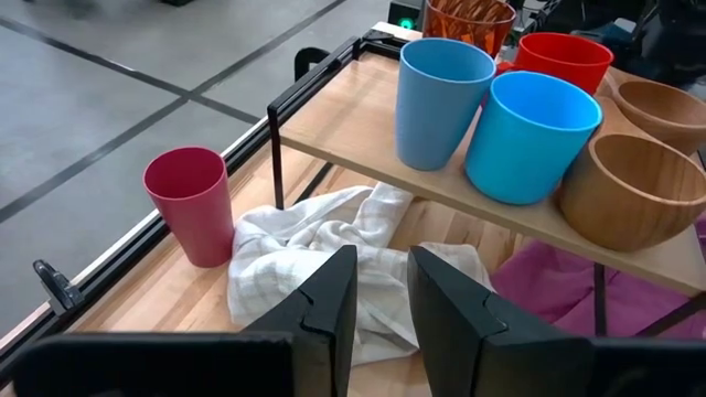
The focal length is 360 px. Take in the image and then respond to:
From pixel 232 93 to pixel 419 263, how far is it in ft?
8.001

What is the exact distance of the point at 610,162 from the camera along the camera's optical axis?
1.028ft

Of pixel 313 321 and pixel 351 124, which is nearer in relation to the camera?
pixel 313 321

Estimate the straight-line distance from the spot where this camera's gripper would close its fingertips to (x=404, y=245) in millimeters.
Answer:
363

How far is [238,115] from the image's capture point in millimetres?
2108

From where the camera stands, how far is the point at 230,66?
2521 mm

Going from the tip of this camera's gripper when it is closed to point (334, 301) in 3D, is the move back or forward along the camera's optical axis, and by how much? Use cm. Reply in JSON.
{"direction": "back", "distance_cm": 4.0}

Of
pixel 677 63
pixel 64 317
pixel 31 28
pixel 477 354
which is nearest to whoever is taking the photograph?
pixel 477 354

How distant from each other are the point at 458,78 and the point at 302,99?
6.81 inches

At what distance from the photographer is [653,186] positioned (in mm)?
307

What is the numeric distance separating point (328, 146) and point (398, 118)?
0.259 feet

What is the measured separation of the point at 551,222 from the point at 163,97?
94.95 inches

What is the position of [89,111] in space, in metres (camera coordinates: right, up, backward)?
(-1.531, 0.520, -2.039)

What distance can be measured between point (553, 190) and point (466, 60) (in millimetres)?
146

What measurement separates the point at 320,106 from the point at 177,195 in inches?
7.34

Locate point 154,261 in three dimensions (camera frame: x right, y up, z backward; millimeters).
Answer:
(-237, -71, -421)

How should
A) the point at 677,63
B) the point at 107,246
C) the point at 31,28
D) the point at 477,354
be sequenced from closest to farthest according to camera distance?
1. the point at 477,354
2. the point at 677,63
3. the point at 107,246
4. the point at 31,28

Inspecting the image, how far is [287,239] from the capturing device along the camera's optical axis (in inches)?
17.32

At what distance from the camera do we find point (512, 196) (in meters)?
0.312

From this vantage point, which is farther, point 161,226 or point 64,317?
point 161,226

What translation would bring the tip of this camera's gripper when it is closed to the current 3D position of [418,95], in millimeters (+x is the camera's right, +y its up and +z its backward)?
(41, 104, -176)

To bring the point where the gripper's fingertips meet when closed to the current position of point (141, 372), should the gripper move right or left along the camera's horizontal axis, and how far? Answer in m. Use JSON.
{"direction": "left", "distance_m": 0.031}

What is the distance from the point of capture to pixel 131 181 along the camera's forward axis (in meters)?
1.688

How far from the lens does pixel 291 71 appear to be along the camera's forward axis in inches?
99.74

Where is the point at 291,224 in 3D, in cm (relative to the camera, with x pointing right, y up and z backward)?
(-8.0, -2.8, -45.0)

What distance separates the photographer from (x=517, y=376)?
48 mm

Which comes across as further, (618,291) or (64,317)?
(618,291)
